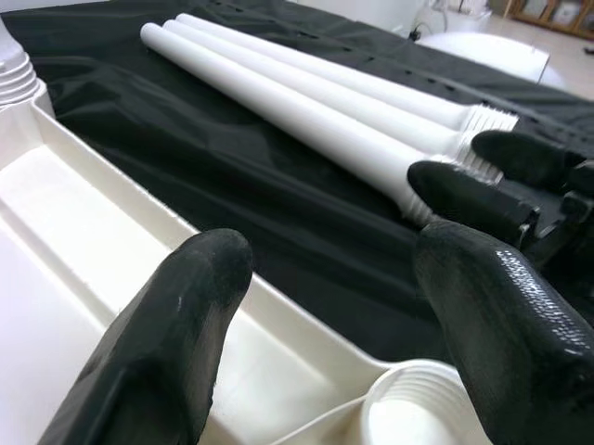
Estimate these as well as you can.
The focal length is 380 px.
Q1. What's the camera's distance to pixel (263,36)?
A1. 0.443 meters

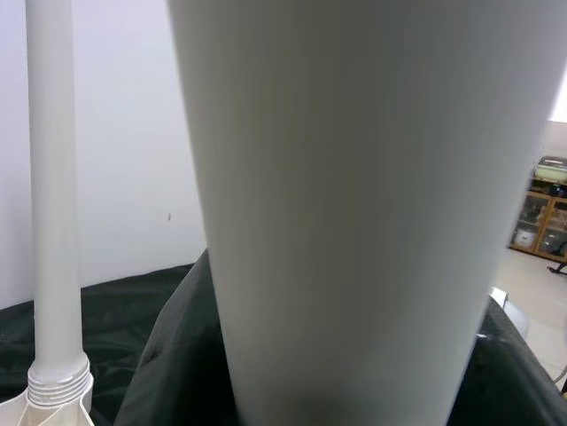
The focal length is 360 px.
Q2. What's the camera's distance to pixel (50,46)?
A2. 0.267 meters

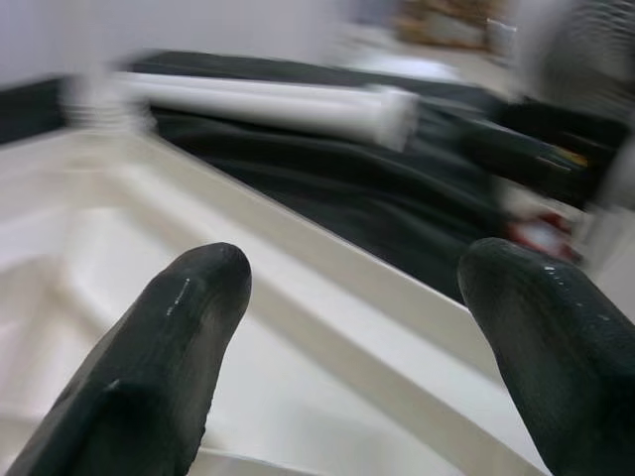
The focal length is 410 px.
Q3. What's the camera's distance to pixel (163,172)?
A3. 0.288 meters

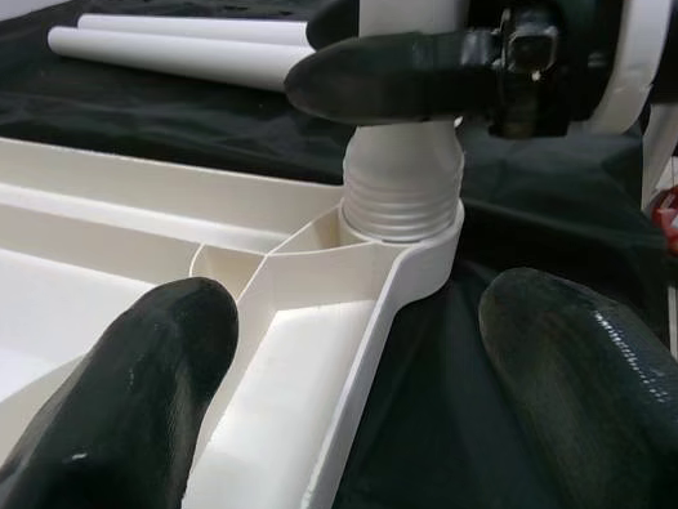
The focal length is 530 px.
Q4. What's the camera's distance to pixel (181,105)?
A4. 0.360 meters

